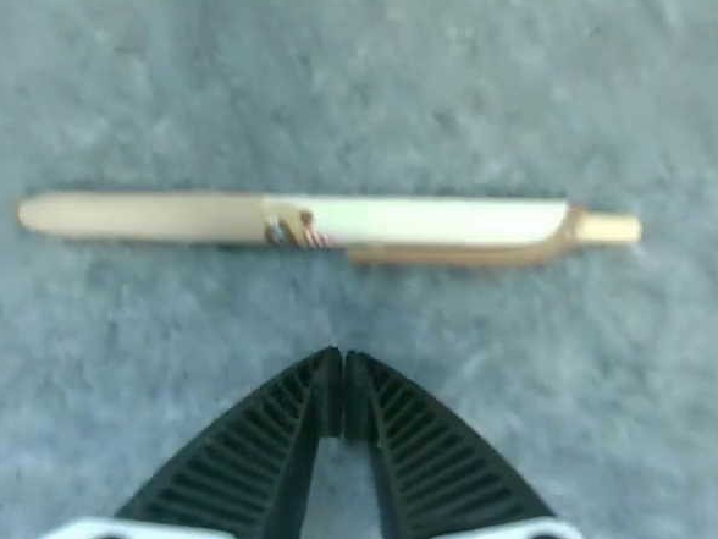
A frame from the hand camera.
<question>Depth-wise, which is further back, the point at column 66, row 89 or the beige pen at column 331, row 224? Answer in a sentence.</question>
<answer>My answer is the point at column 66, row 89.</answer>
<question>Depth-wise, which is further back, the point at column 558, row 284 or the point at column 424, row 538? Answer in a sentence.</question>
<answer>My answer is the point at column 558, row 284.</answer>
<question>Depth-wise, which is further back, the point at column 271, row 468 or the point at column 271, row 307? Answer in a sentence.</question>
<answer>My answer is the point at column 271, row 307.</answer>
<question>Depth-wise, which is further back, the point at column 318, row 381 or the point at column 525, row 482? Answer in a sentence.</question>
<answer>My answer is the point at column 318, row 381.</answer>
<question>distance from the point at column 558, row 284 to the beige pen at column 331, row 224, in centimetres? Answer in a sentence.</question>
<answer>It comes to 5.5 centimeters.</answer>
<question>Measure the straight-line distance from the point at column 271, row 307 to the point at column 525, row 482. In centimetres, please. Answer in a sentence.</question>
<answer>It comes to 7.4 centimeters.</answer>
<question>Please estimate how far the point at column 318, row 381 lies from the point at column 424, row 538. In centimetres, please. Tell me briefly.</question>
<answer>roughly 4.3 centimeters</answer>
